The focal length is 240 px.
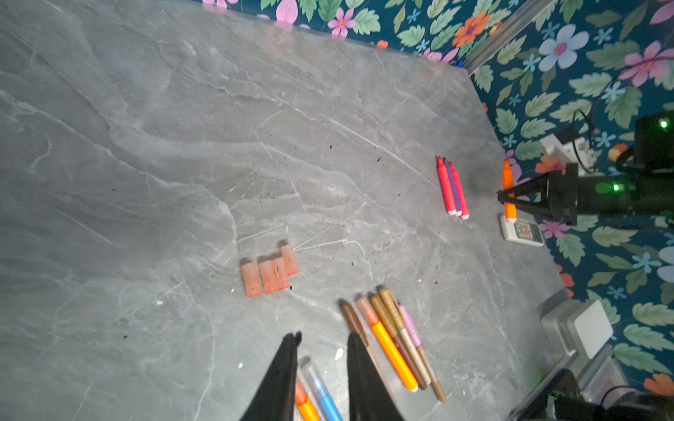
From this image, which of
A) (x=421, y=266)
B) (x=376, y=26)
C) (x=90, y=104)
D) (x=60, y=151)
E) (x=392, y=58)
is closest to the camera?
(x=60, y=151)

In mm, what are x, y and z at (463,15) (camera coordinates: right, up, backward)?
(332, 445, -566)

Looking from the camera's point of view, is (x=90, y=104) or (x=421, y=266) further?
(x=421, y=266)

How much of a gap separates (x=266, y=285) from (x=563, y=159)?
497mm

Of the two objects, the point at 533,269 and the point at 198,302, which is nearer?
the point at 198,302

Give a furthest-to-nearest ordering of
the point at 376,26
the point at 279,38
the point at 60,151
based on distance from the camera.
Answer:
the point at 376,26, the point at 279,38, the point at 60,151

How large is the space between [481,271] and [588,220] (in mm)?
377

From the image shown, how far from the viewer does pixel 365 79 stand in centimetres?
49.5

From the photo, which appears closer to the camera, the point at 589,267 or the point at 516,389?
the point at 516,389

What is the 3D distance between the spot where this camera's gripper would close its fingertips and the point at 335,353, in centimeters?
23.4

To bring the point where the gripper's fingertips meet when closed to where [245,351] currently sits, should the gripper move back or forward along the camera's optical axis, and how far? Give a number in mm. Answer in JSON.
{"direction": "forward", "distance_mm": 162}

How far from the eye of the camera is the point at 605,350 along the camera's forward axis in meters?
0.546

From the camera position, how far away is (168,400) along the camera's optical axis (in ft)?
0.723

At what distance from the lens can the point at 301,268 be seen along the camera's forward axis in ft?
1.028

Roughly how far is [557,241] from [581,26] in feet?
1.598

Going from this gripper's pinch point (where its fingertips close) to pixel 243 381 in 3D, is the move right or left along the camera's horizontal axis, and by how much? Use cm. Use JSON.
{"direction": "left", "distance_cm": 8.7}

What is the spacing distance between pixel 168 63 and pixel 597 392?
3.149ft

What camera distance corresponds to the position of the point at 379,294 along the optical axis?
0.345m

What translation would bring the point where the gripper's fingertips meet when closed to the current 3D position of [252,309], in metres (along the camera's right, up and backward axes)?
(-0.086, -0.055, -0.178)

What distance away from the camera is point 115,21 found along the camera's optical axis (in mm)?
311

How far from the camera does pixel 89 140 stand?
25.7cm

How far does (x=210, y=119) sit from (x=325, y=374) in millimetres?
344

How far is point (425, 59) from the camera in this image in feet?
2.081

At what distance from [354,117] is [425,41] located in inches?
13.80

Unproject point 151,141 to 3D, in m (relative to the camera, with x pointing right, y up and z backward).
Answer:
(-0.209, 0.079, -0.283)

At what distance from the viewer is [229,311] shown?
263mm

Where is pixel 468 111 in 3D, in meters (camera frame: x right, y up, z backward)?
(0.391, 0.258, -0.644)
